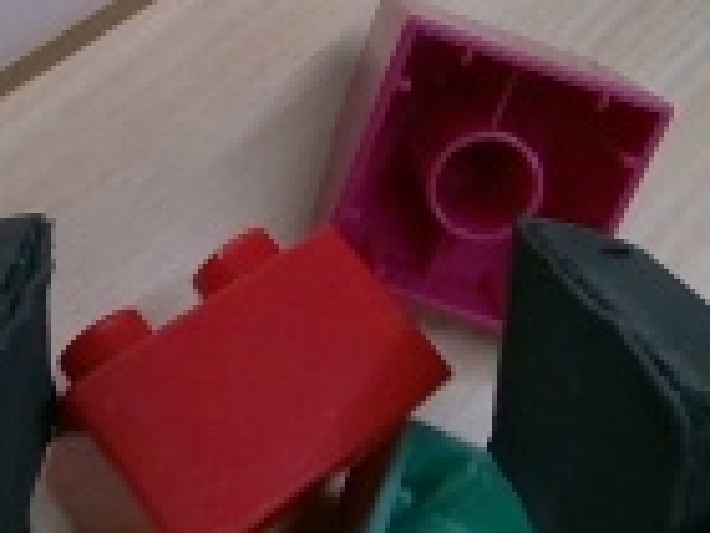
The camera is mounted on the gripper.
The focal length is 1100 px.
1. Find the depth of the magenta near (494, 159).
about 13.4 cm
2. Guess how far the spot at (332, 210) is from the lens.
about 13.1 cm
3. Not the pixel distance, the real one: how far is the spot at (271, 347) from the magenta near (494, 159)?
about 5.4 cm
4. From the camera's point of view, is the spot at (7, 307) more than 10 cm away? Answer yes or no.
no
